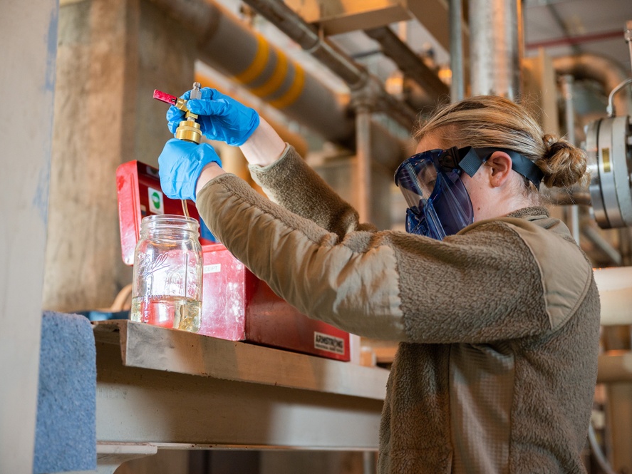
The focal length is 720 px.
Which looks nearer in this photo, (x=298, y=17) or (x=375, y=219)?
(x=298, y=17)

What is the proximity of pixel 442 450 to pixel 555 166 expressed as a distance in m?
0.53

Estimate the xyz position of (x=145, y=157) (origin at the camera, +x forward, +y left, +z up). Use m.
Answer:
(2.68, 0.63, 0.30)

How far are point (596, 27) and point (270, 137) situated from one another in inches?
147

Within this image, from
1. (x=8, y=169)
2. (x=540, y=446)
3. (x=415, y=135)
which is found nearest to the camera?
(x=8, y=169)

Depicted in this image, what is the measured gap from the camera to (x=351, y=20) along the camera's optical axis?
3.06 meters

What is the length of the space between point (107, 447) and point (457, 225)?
2.20ft

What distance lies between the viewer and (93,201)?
2601mm

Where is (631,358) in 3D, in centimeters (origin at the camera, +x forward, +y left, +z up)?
(267, -117, -45)

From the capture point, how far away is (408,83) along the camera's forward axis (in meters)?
4.09

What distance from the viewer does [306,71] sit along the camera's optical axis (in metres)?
3.69

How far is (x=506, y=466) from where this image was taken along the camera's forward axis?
103cm

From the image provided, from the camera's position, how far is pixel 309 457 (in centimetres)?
230

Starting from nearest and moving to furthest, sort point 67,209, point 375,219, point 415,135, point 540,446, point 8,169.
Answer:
point 8,169 → point 540,446 → point 415,135 → point 67,209 → point 375,219

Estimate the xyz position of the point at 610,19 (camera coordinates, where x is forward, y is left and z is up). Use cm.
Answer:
(440, -180, 133)

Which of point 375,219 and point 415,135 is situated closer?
point 415,135

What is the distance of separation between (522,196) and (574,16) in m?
3.57

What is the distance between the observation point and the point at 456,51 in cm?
275

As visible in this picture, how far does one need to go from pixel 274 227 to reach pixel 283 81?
2.53m

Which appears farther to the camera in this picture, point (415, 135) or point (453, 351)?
point (415, 135)

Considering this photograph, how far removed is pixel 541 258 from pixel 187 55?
2.28m

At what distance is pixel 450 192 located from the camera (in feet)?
4.09

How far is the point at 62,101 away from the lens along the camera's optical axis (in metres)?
2.75
